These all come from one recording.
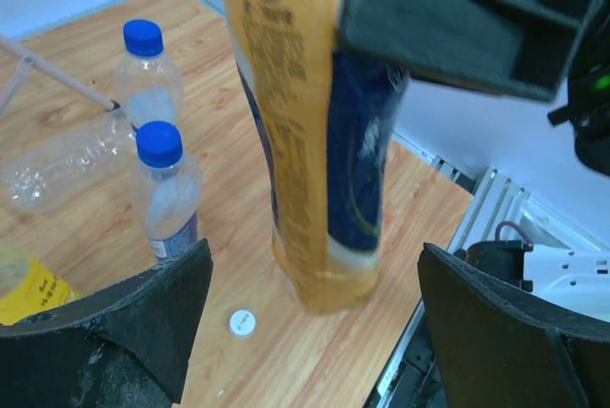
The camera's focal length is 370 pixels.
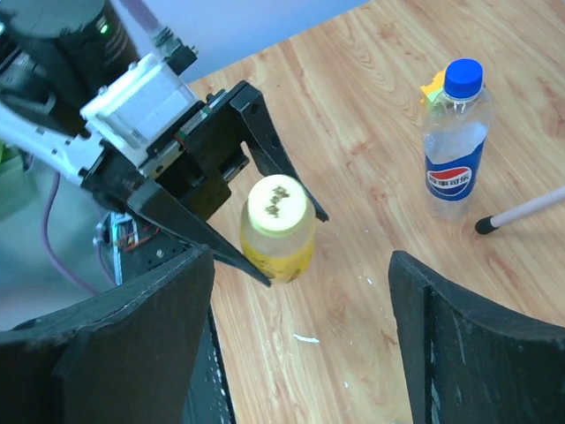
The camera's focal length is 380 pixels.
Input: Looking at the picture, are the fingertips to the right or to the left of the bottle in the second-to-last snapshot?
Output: right
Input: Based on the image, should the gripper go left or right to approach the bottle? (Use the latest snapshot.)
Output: right
